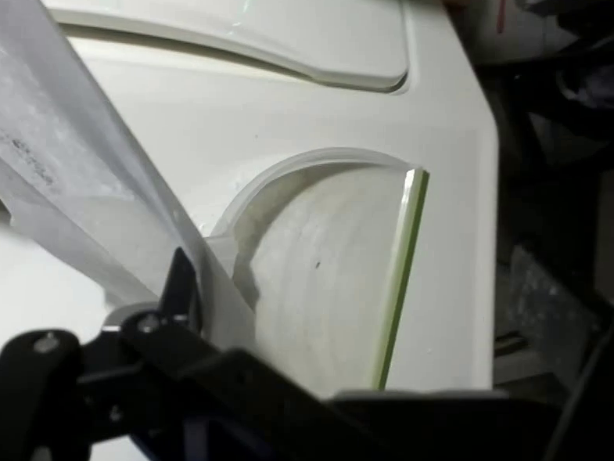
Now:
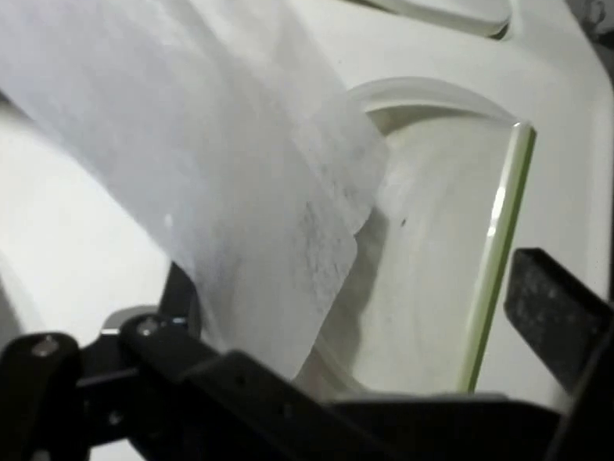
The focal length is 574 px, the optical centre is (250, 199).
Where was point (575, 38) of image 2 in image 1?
[462, 83]
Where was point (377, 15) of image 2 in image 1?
[286, 90]
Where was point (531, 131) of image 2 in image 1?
[424, 173]
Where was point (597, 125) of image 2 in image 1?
[481, 160]
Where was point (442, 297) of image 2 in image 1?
[355, 322]
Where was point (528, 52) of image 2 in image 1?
[422, 102]
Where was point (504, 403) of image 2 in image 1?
on the gripper
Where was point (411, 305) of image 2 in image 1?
[329, 333]
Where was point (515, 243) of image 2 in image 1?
[415, 269]
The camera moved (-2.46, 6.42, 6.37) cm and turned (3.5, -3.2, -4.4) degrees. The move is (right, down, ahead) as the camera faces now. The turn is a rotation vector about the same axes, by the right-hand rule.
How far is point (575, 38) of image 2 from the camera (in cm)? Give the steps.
In image 1: (462, 83)
Lens distortion: small
With the camera's turn undone = (462, 83) rotated by (-3.5, 3.2, 4.4) degrees = (504, 135)
Shift in y = 135 - 38 = 97 px
Pixels from centre = 135 - 199 = -64 px
Depth = (focal length * move down - pixels from centre * move ahead) / shift = (574 * 6.42 - (-64) * 6.37) / 97 = (3685.08 - (-407.68)) / 97 = 4092.76 / 97 = 42.2 cm
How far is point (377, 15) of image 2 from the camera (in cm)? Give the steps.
In image 1: (286, 90)
Lens distortion: small
With the camera's turn undone = (286, 90) rotated by (-3.5, 3.2, 4.4) degrees = (325, 130)
Shift in y = 130 - 15 = 115 px
Pixels from centre = 130 - 199 = -69 px
Depth = (focal length * move down - pixels from centre * move ahead) / shift = (574 * 6.42 - (-69) * 6.37) / 115 = (3685.08 - (-439.53)) / 115 = 4124.61 / 115 = 35.9 cm
